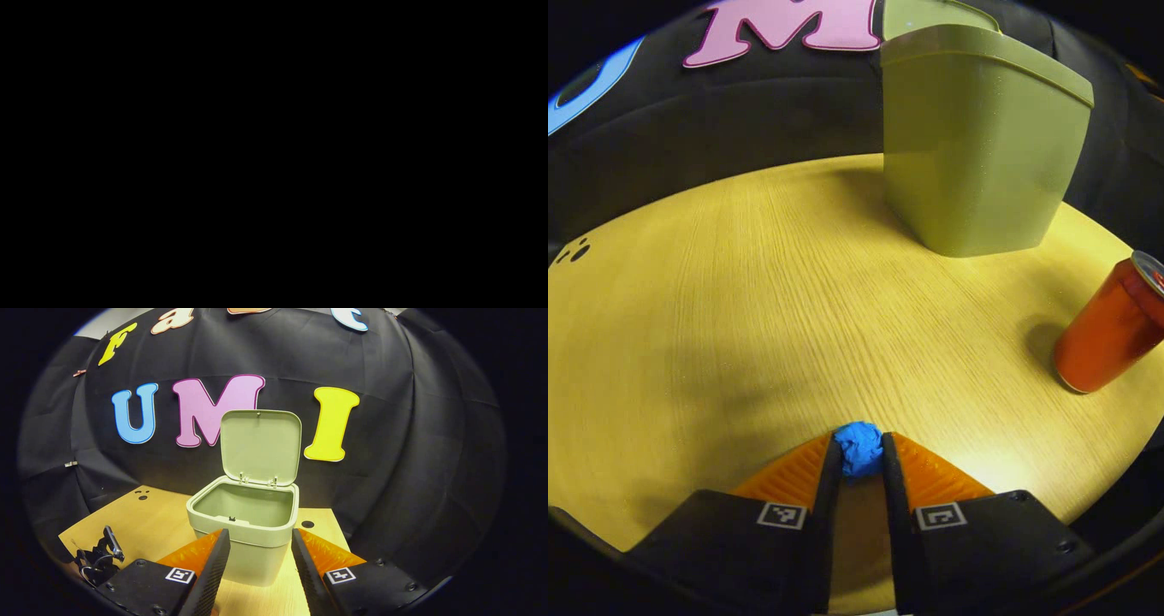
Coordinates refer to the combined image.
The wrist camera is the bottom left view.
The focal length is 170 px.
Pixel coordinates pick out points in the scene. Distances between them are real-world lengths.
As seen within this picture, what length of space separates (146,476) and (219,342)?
0.815m

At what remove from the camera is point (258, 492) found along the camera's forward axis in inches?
16.73

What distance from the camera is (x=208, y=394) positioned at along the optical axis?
1.619 feet

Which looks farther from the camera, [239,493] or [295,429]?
[239,493]

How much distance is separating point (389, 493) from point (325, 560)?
0.687 meters

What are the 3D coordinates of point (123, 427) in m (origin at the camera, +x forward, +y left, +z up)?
(0.515, 0.707, 0.189)

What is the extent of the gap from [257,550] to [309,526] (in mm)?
432

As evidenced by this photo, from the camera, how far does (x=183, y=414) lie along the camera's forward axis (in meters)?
0.525

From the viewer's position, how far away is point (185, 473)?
0.664 m

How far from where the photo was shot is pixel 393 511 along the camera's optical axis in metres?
0.533

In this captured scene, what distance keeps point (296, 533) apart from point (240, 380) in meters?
0.521

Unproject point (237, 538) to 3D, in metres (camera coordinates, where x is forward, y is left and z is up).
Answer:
(0.235, 0.056, -0.142)

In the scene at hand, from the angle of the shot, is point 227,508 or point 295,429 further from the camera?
point 227,508

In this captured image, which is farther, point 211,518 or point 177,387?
point 177,387

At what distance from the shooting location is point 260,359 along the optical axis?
1.436 feet

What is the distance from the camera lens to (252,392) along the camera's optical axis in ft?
1.600

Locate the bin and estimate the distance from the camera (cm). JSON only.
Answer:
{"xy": [240, 528], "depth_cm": 22.7}

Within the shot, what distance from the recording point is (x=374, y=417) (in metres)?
0.496

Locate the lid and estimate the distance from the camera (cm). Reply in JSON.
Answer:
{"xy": [261, 446], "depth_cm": 37.7}
